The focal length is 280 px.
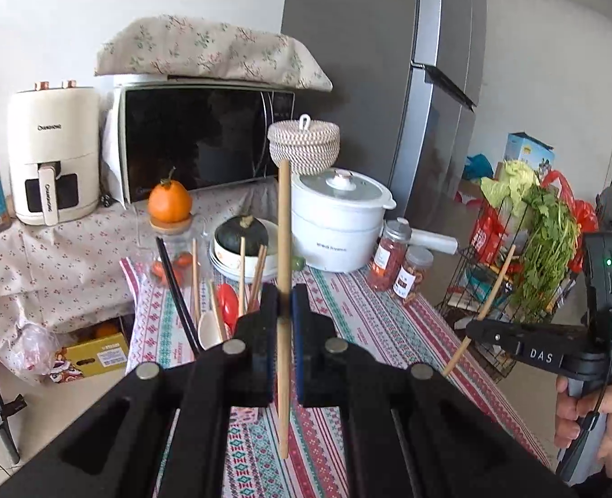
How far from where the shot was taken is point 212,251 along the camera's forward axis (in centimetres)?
54.0

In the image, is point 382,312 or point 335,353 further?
point 382,312

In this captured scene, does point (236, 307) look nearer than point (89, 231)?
Yes

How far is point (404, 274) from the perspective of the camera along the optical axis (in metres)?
0.530

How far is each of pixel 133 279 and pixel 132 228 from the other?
0.388 ft

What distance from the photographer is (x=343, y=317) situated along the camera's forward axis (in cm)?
51.1

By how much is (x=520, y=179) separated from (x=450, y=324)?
1.432 feet

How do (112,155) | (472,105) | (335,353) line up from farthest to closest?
(472,105), (112,155), (335,353)

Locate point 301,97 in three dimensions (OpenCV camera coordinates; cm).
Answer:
(-0.9, -51.4, 85.2)

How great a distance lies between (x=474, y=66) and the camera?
32.44 inches

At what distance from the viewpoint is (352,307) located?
0.540m

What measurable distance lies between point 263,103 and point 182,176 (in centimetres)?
26.0

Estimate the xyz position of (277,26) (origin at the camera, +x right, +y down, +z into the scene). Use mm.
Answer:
(-89, -825, 796)

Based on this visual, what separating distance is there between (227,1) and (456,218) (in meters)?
2.190

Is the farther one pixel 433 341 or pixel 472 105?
pixel 472 105

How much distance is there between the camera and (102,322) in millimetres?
572

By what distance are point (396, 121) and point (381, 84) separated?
4.56 inches

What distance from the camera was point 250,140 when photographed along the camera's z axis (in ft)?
2.111

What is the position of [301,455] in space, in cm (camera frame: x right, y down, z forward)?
(0.1, 26.1, 27.9)

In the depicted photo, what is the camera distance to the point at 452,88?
72.6 centimetres

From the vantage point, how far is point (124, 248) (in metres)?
0.549

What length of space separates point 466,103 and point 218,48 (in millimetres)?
1003

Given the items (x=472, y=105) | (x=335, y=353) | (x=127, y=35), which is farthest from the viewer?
(x=472, y=105)
